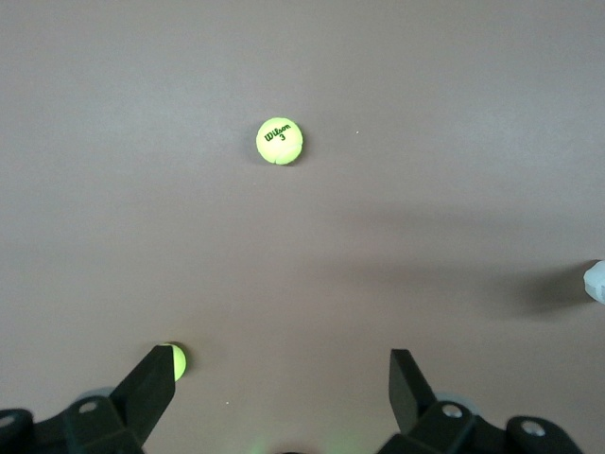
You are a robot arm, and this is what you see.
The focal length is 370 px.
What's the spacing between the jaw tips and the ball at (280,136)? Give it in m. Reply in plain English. Looks like 0.412 metres.
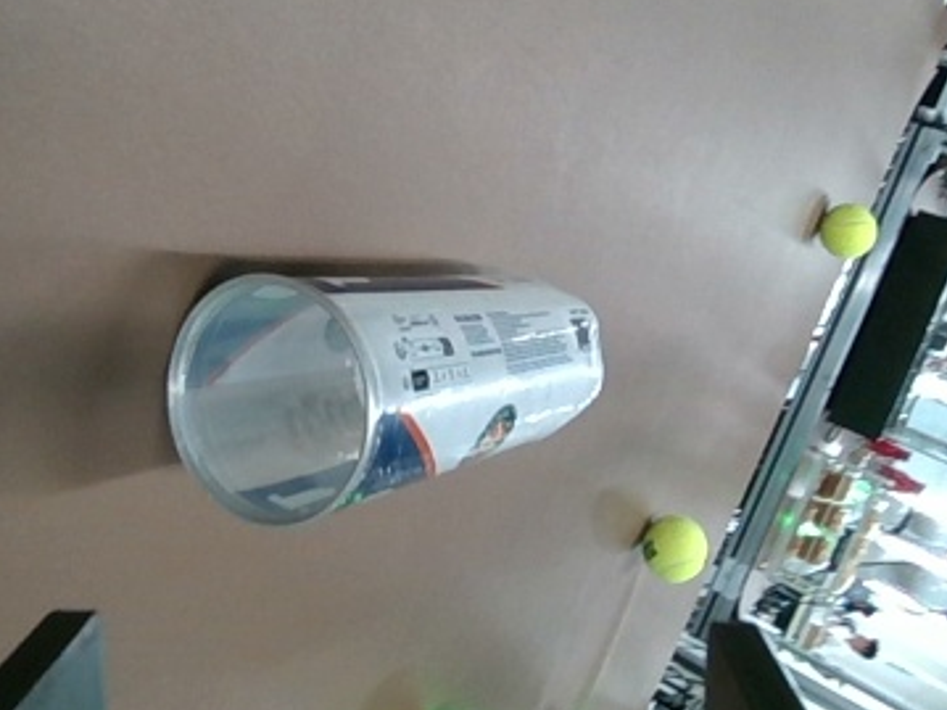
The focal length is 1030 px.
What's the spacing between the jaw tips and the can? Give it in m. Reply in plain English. Looks like 0.158 metres.
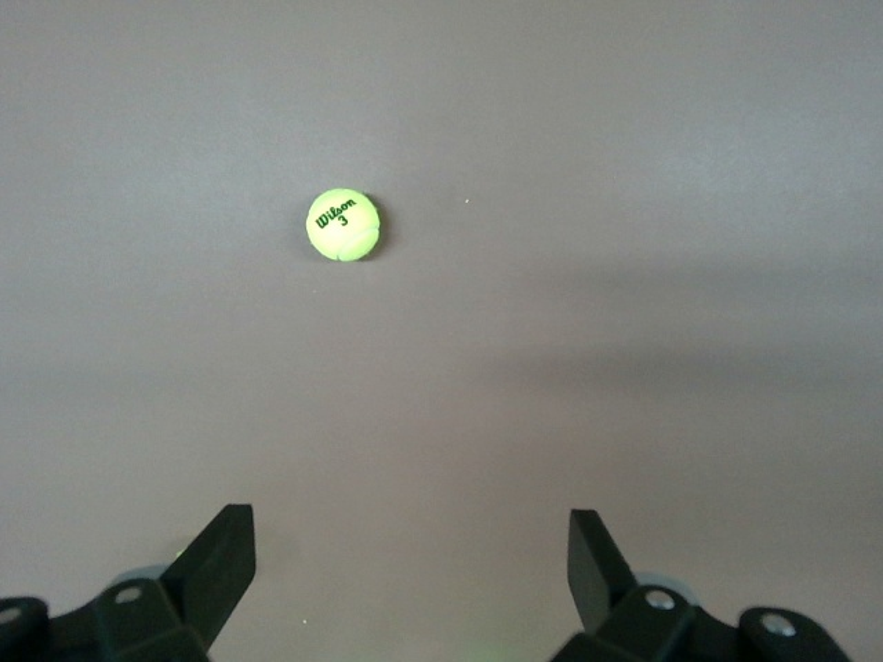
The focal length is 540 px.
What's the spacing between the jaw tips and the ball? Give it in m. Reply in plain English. Looks like 0.375 metres.
